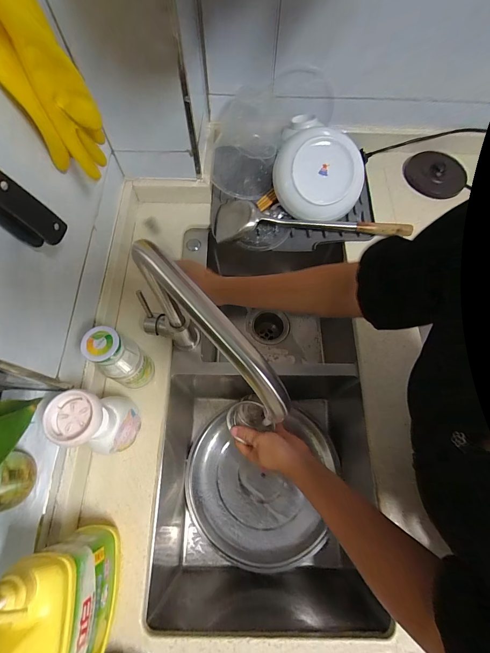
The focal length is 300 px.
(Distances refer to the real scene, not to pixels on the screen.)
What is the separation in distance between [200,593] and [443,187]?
1.01 meters

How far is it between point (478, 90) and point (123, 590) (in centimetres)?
112.4

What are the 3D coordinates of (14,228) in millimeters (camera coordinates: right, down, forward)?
(-248, -106, 327)

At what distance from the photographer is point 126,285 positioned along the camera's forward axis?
0.66 meters

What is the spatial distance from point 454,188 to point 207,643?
972 millimetres

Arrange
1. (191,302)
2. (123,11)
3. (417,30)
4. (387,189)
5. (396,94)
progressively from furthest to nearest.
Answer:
(387,189), (396,94), (417,30), (123,11), (191,302)

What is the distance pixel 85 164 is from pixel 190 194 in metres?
0.28

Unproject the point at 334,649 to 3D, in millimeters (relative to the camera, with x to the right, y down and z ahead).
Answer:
(121, 437, 410)

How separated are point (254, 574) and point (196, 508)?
166mm

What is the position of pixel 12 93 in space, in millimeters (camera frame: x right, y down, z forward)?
(-248, -249, 324)

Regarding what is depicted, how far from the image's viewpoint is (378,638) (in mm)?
419

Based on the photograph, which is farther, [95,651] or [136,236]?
[136,236]

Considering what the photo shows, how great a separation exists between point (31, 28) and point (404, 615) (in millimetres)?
657

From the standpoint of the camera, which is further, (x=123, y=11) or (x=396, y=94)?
(x=396, y=94)

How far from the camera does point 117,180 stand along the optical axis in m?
0.64

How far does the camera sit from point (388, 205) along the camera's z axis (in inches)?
33.33

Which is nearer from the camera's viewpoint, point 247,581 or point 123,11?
point 123,11

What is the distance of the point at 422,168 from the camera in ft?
2.40

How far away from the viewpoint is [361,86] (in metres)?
0.65

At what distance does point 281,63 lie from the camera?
23.65 inches

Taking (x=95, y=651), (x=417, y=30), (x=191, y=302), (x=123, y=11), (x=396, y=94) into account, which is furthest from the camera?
(x=396, y=94)

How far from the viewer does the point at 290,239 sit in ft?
2.17

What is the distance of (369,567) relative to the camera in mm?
319
